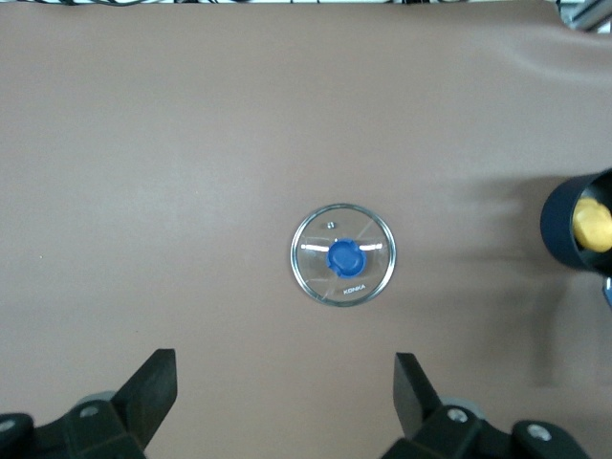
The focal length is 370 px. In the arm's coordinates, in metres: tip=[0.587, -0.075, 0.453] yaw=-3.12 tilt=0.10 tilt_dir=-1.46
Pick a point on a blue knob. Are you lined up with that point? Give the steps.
Blue knob: pixel (347, 260)
Spot straight below the gripper: (306, 272)
Gap right in the image ~ 0.065 m
Gap up in the image ~ 0.023 m
Image right, in the arm's axes = (cos(yaw), sin(yaw)) = (cos(-3.12), sin(-3.12)) = (-1.000, -0.022)
Image up, in the arm's axes = (-sin(yaw), cos(yaw)) = (0.022, -1.000)
Move = gap right * image right + gap up * image up = 0.065 * (-1.000, -0.022) + 0.023 * (0.022, -1.000) = (-0.064, -0.024) m
Target = tip + move = (0.587, -0.075) + (-0.064, -0.024) = (0.523, -0.099) m
Length of the move = sqrt((-0.064)**2 + (-0.024)**2) = 0.068 m
Lined up (within 0.02 m)? 0.068 >= 0.02, so no
